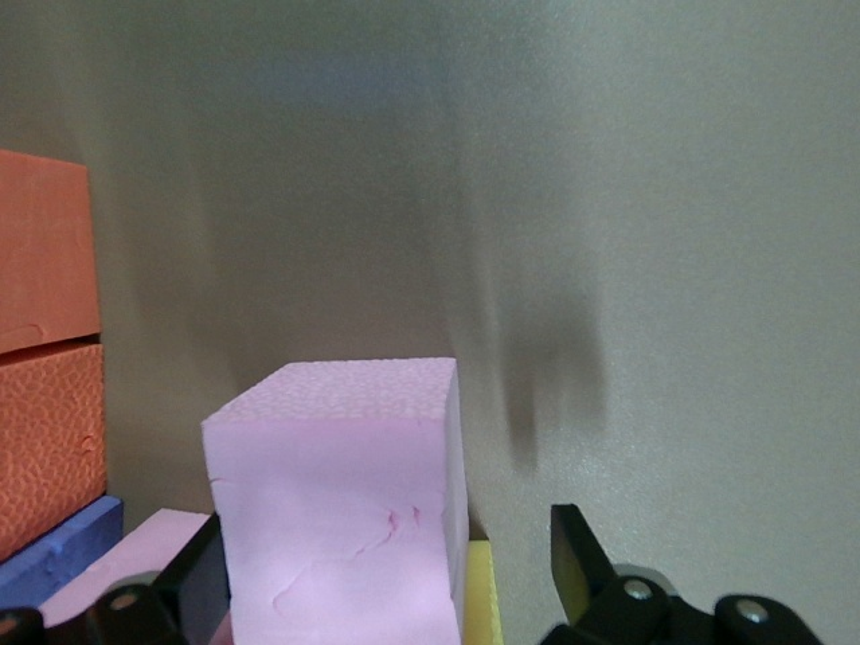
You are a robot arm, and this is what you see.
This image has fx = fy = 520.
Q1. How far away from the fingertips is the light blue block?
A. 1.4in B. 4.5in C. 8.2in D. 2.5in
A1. B.

